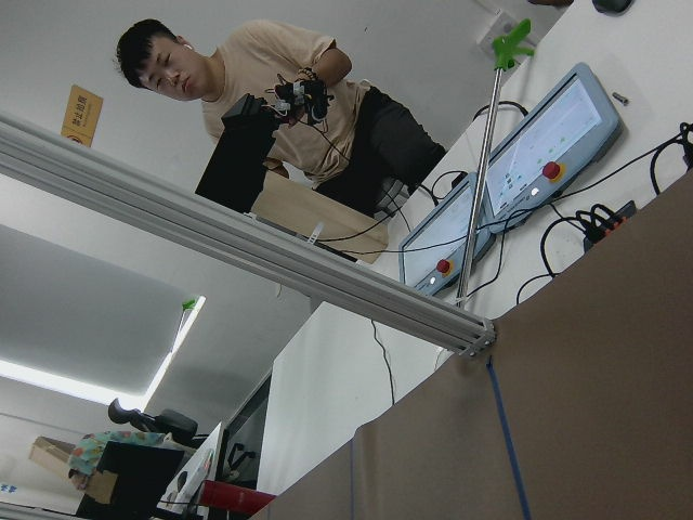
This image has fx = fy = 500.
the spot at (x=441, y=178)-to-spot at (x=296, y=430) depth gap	232 mm.
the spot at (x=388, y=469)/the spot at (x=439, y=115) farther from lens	The spot at (x=439, y=115).
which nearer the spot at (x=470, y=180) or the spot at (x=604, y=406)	The spot at (x=604, y=406).
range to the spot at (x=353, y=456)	969 mm.
